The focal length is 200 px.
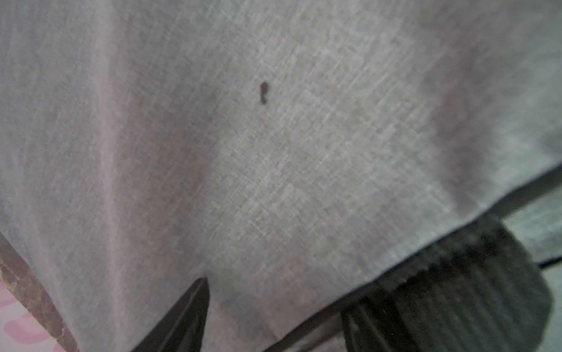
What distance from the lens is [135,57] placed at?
8.7 centimetres

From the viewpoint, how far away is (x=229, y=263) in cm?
9.4

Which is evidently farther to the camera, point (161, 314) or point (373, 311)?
point (161, 314)

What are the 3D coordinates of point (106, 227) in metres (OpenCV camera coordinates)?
(-0.109, 0.030, 0.121)

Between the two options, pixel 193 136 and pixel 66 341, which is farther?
pixel 66 341

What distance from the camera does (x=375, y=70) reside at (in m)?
0.06

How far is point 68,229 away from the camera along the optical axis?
13.5cm

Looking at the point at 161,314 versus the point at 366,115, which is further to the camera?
the point at 161,314

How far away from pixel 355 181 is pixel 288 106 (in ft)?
0.11

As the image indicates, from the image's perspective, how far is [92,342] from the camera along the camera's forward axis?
0.15 m

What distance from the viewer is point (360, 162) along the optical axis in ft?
0.22

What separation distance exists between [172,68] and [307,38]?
0.189ft

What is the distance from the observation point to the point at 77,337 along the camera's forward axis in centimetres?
15.5

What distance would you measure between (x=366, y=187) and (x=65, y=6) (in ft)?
0.59

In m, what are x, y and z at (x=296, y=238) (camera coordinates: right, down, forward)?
(0.006, 0.024, 0.083)

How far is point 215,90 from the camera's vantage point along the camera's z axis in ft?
0.26

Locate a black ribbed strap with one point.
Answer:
[458, 284]

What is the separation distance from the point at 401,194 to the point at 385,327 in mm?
40
